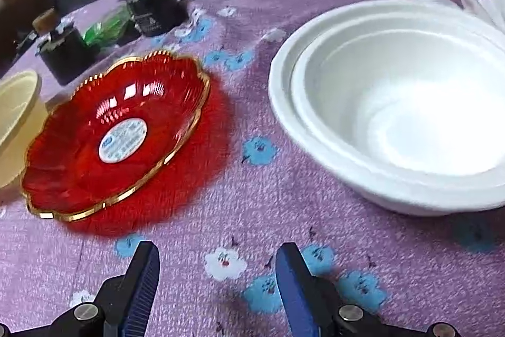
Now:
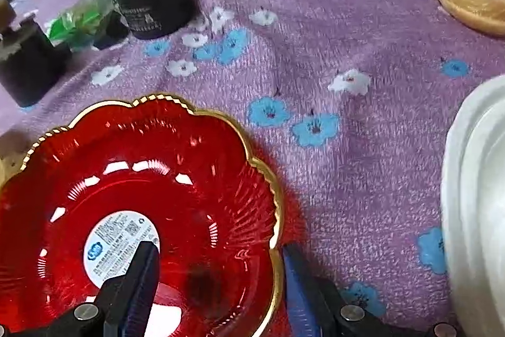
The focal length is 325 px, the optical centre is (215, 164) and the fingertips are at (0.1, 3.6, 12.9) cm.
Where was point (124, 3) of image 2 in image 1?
[135, 12]
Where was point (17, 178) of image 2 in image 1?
[60, 107]
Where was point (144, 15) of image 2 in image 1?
[148, 18]
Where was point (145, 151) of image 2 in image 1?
[141, 85]
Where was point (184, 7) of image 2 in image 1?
[177, 13]
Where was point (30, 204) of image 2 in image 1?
[68, 122]
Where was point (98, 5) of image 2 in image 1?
[119, 16]
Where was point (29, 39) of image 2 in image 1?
[70, 34]
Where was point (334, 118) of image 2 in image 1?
[251, 52]
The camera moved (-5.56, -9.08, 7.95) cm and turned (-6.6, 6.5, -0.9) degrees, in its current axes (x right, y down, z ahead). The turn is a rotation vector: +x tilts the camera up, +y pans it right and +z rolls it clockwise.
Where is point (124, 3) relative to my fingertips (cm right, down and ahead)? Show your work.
Same point in image 1: (135, 12)
Lens distortion: too large to triangulate
Estimated depth ≈ 23.2 cm
Right of the camera ≈ -7.4 cm
Down from the camera ≈ -13.0 cm
Offset = (right, down, depth) - fingertips = (-7.4, -13.0, 23.2) - (0.1, 3.6, 12.9) = (-7.5, -16.6, 10.3) cm
If I closed now, would that point be between the fingertips? no
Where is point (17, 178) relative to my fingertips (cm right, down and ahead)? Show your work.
Same point in image 1: (60, 107)
Lens distortion: too large to triangulate
Estimated depth ≈ 16.1 cm
Right of the camera ≈ -11.4 cm
Down from the camera ≈ 0.8 cm
Offset = (right, down, depth) - fingertips = (-11.4, 0.8, 16.1) - (0.1, 3.6, 12.9) = (-11.5, -2.8, 3.2) cm
If I closed now, would that point be between the fingertips? no
